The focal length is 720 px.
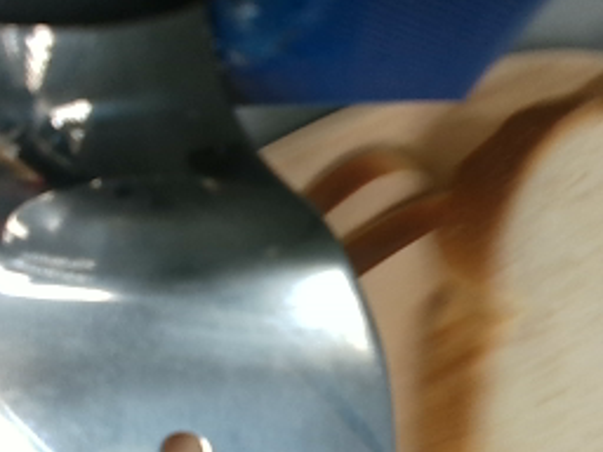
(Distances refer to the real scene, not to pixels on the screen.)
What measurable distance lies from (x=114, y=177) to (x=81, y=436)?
29mm

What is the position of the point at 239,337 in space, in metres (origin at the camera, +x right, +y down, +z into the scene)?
(-0.007, 0.013, 0.083)

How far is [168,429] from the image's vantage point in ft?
0.27

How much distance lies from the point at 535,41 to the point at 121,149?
133 millimetres

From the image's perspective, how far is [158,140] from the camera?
0.265 ft

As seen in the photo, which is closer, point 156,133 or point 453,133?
point 156,133

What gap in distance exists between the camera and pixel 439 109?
0.529 feet

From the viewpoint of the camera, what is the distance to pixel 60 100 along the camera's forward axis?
0.08 m

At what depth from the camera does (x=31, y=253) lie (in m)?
0.08

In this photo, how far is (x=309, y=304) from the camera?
0.09 meters

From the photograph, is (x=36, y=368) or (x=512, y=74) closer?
(x=36, y=368)

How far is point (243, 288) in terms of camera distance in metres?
0.08

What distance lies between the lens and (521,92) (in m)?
0.17

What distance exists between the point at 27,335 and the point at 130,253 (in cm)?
1.4

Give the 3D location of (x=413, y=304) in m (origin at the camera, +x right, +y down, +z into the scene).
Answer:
(0.023, 0.016, 0.145)

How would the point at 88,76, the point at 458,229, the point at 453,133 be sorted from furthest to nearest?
the point at 453,133 > the point at 458,229 > the point at 88,76

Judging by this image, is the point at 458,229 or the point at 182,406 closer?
the point at 182,406

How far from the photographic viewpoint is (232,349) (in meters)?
0.08

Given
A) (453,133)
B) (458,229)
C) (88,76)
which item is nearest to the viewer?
(88,76)

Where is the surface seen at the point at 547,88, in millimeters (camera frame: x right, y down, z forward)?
(57, -32, 168)
